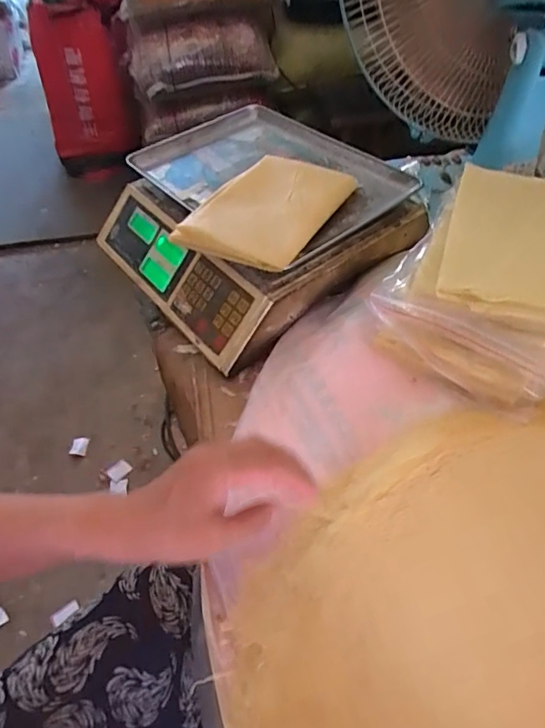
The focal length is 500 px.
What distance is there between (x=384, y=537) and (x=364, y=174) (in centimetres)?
47.0

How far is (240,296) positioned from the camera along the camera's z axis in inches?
22.13

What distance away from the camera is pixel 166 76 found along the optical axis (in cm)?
139.8

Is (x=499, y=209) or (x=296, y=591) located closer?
(x=296, y=591)

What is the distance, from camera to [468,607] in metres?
0.341

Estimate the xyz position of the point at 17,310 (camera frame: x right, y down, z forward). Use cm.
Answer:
(-66.8, -14.1, 132.3)

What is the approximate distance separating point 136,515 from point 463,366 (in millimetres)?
336

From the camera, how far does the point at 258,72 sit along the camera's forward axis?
4.738 feet

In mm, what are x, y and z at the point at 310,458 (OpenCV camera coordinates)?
(33, 82, 439)

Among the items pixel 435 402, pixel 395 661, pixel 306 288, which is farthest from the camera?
pixel 306 288

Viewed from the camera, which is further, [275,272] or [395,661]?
[275,272]

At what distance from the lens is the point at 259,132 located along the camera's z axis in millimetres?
753

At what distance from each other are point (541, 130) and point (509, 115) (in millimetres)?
48

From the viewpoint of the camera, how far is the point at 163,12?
1.345 metres

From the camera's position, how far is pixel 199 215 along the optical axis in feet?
1.868

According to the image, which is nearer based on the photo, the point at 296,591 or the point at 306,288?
the point at 296,591

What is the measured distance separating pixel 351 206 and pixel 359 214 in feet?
0.054

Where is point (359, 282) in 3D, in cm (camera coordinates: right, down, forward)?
(10.9, -10.2, 63.0)

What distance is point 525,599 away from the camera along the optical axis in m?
0.347

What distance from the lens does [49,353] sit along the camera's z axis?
47.82 inches

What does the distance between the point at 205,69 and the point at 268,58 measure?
191mm

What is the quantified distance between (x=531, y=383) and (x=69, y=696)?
1.573ft

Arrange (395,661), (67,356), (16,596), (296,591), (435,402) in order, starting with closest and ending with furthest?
(395,661)
(296,591)
(435,402)
(16,596)
(67,356)
